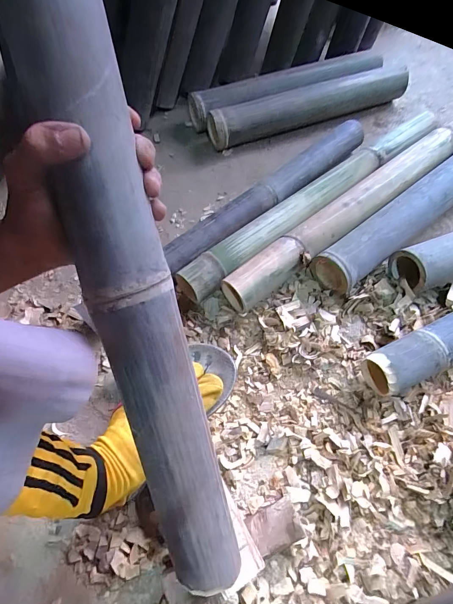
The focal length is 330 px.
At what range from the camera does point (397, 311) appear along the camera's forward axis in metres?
0.50

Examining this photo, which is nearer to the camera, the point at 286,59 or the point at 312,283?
the point at 312,283

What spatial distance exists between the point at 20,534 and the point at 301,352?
431 millimetres

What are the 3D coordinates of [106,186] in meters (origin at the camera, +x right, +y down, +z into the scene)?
(-0.076, -0.073, 0.207)

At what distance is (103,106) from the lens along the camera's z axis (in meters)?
0.20

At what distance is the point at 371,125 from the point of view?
696 millimetres

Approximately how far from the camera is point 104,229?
21.1cm

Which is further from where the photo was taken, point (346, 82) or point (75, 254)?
point (346, 82)

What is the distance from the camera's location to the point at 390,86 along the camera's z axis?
0.68 m

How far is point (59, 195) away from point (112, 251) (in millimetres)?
46

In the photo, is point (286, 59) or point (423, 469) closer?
point (423, 469)

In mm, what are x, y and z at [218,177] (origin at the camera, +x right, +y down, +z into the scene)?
(-16, -253, 663)

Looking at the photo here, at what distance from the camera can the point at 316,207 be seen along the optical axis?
55.2 centimetres

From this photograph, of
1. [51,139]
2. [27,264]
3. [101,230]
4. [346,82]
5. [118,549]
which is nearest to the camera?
[51,139]

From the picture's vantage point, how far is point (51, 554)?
1.289ft

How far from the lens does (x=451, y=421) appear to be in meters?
0.43

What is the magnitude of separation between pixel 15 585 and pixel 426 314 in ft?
2.14

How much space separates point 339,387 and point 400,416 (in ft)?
0.28

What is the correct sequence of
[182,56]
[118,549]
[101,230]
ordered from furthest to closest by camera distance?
[182,56] > [118,549] > [101,230]

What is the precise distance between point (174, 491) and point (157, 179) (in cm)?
23.7

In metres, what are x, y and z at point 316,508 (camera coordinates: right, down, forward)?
(0.111, 0.257, 0.407)

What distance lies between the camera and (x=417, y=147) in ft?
1.91

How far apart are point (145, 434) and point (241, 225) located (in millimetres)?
381
